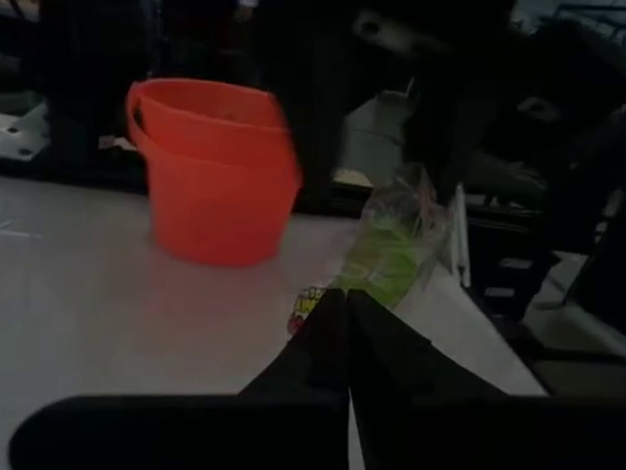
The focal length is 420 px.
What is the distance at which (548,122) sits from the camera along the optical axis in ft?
0.60

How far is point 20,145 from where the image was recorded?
402mm

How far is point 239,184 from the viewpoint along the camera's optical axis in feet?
0.98

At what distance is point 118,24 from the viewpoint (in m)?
0.35

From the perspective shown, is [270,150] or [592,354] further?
[592,354]

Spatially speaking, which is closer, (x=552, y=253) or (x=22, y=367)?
(x=22, y=367)

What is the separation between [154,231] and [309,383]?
31.7cm

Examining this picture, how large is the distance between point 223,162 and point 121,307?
0.12 meters

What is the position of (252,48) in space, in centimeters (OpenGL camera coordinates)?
(-2.2, 6.7, -15.2)

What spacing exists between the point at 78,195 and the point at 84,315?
6.84 inches

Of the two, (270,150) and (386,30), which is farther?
(270,150)

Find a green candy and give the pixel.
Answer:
[387, 248]

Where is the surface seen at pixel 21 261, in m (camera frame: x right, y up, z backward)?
(-0.202, -0.019, -0.290)

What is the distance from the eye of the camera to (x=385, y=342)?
0.07 metres

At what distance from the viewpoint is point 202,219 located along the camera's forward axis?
1.031 ft

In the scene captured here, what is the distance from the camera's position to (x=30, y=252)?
0.30m

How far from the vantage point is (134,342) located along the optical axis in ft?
0.82

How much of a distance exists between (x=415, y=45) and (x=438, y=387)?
5.66 inches
